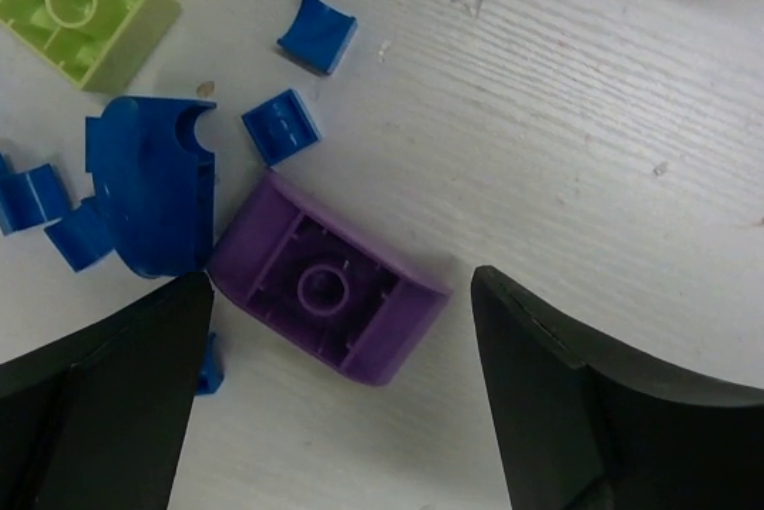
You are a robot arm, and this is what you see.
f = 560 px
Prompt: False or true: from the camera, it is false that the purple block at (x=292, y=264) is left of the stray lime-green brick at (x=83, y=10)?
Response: True

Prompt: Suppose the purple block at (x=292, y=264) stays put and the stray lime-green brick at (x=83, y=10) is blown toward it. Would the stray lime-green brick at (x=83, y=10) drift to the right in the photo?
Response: Yes

